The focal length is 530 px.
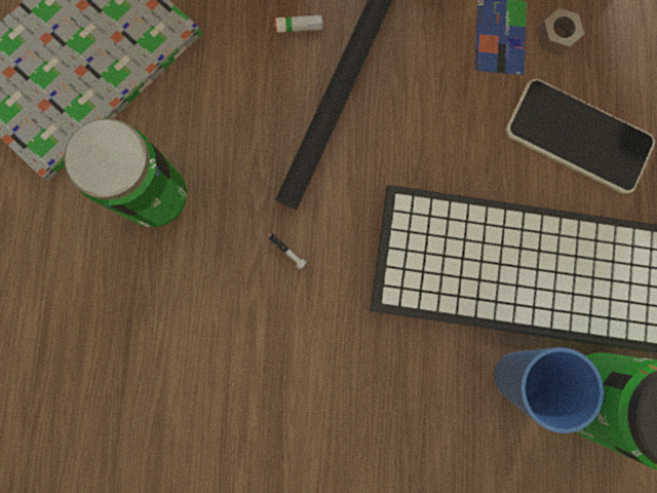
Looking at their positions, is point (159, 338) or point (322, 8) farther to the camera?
point (322, 8)

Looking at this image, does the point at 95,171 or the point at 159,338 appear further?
the point at 159,338

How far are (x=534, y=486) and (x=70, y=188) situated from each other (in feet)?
1.813

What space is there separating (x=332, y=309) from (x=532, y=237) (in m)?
0.215

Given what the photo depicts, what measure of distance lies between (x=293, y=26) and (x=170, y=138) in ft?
0.573

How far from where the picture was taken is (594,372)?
43.8 centimetres

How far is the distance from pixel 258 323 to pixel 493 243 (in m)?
0.250

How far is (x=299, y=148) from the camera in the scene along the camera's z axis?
533 mm

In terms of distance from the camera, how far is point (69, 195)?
0.538 m

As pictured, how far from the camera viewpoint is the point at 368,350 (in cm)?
52.8

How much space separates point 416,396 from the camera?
52.4 cm

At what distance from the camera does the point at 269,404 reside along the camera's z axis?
519 millimetres

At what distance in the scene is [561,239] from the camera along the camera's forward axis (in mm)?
532

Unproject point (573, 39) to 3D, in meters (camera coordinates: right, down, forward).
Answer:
(0.259, -0.219, 0.556)

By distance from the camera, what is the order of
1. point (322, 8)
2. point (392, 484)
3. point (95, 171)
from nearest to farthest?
point (95, 171) → point (392, 484) → point (322, 8)

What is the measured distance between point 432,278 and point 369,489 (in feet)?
0.702

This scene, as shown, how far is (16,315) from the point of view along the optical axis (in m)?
0.521

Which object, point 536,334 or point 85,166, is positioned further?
point 536,334

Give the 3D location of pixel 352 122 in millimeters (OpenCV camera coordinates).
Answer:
(26, -131, 558)

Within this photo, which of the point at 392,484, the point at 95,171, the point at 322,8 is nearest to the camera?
the point at 95,171

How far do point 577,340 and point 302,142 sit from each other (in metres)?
0.339

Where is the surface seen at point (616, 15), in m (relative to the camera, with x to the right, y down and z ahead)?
(0.319, -0.256, 0.584)

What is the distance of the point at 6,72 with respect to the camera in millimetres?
538
